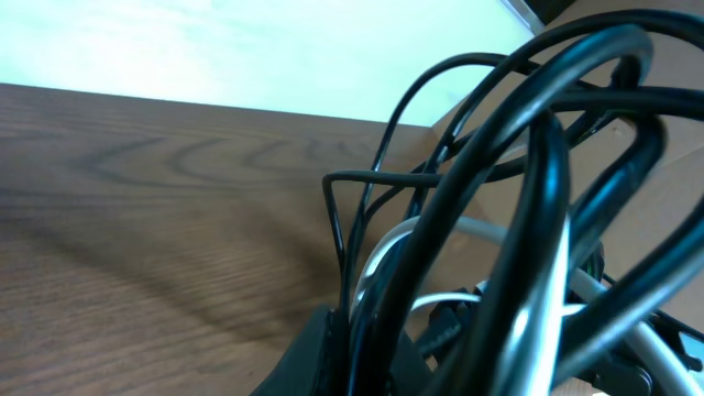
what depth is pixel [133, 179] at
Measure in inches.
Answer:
Somewhere near 15.6 in.
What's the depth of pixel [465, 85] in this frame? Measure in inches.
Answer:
36.5 in or so.
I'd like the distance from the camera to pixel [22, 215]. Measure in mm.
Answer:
Close to 312 mm.
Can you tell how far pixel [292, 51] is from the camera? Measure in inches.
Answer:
Pixel [292, 51] sits about 20.5 in away.
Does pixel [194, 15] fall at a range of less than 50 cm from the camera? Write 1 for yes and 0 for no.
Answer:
1
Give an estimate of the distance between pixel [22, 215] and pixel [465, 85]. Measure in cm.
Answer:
I'd say 90.3 cm.
